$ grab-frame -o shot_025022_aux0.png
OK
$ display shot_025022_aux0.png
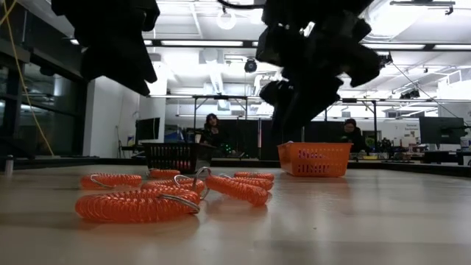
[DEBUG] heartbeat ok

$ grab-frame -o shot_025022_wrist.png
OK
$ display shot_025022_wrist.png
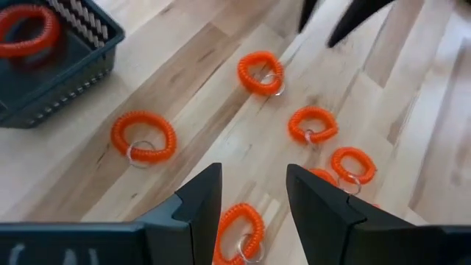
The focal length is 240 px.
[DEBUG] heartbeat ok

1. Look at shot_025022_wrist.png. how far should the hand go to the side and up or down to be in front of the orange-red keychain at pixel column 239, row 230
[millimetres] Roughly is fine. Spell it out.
left by eight millimetres and down by ninety-nine millimetres
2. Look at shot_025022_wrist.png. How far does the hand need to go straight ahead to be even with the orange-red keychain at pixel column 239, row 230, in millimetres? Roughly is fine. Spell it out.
seventy-six millimetres
